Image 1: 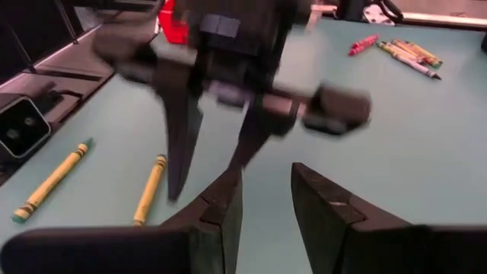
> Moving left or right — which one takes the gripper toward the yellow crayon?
left
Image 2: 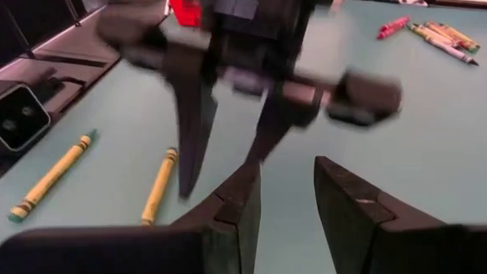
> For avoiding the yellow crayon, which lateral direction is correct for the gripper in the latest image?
right
